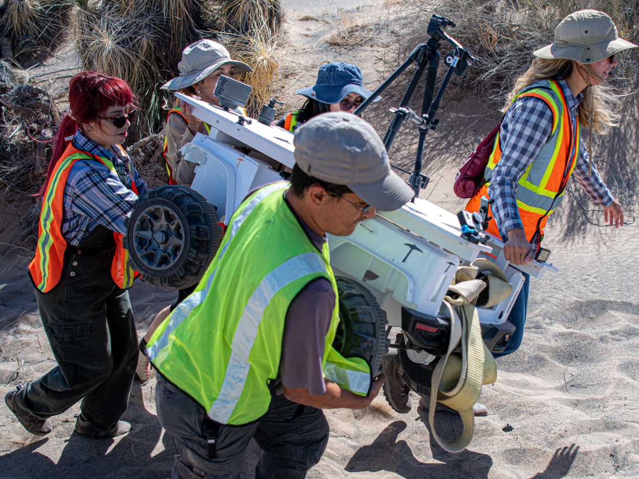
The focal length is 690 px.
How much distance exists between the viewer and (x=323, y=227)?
2212 millimetres

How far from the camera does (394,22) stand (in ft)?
30.3

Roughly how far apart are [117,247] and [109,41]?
501cm

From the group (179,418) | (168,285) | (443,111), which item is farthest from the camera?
(443,111)

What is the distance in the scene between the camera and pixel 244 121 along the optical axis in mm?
3311

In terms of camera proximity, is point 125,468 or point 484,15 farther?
point 484,15

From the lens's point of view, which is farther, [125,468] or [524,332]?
[524,332]

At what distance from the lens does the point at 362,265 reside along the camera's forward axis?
9.66 ft

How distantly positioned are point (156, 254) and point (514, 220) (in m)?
1.65

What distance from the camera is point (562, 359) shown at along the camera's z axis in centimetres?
442

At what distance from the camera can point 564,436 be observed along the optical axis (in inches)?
144

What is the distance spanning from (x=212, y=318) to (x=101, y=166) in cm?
134

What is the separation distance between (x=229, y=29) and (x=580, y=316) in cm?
560

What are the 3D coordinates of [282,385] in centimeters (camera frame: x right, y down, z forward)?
(-12, 49, 233)

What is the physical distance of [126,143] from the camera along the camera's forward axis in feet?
25.1

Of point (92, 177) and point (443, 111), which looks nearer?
point (92, 177)

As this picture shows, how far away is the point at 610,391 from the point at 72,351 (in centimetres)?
304

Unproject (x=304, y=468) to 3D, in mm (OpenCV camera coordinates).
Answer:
(-58, 914, 2720)

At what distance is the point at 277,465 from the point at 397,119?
71.8 inches

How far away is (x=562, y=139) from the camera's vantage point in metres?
3.36

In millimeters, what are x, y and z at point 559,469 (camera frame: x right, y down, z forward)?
(1251, 1203, 3417)

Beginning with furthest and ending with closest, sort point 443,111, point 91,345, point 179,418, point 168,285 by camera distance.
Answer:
point 443,111 → point 91,345 → point 168,285 → point 179,418

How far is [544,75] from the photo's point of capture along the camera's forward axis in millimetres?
3495
